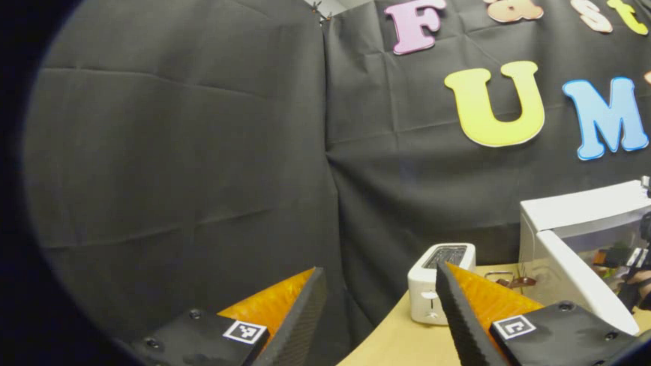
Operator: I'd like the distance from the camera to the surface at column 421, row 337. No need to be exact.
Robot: Around 41 centimeters.
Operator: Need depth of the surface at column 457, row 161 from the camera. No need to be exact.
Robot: Around 70 centimeters.
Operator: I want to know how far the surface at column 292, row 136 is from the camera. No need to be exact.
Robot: Around 82 centimeters.
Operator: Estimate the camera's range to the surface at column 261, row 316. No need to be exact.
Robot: Around 10 centimeters.
